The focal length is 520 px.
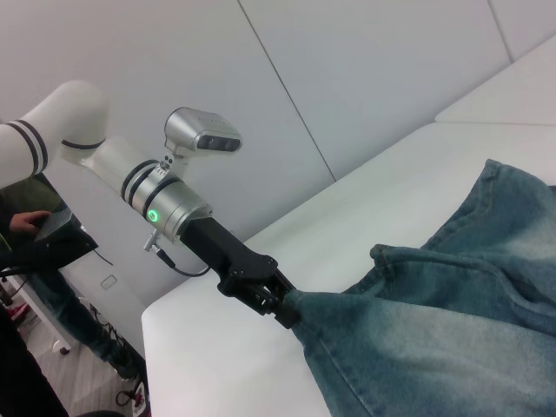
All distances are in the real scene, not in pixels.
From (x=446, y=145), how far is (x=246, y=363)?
45.1 cm

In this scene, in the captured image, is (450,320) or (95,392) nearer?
(450,320)

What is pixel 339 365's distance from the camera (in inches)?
18.62

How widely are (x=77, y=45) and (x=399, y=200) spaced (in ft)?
1.65

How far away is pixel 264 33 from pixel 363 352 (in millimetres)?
548

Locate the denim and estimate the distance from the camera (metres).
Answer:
[434,348], 0.426 metres

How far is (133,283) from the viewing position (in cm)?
87.1

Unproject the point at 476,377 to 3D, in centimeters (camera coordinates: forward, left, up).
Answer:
(38.0, -13.8, -12.0)

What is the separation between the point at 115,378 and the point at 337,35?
1931 mm

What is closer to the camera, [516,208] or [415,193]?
[516,208]

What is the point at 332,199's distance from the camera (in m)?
0.85

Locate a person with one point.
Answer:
(54, 297)

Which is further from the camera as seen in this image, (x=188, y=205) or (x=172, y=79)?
(x=172, y=79)

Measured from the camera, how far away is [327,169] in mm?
923

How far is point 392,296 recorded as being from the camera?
1.716 feet

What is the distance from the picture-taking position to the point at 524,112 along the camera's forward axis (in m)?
0.75

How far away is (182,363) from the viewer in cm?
63.6

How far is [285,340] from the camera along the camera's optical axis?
55.6 cm

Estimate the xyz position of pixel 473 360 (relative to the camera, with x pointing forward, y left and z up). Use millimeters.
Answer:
(394, -141, -112)
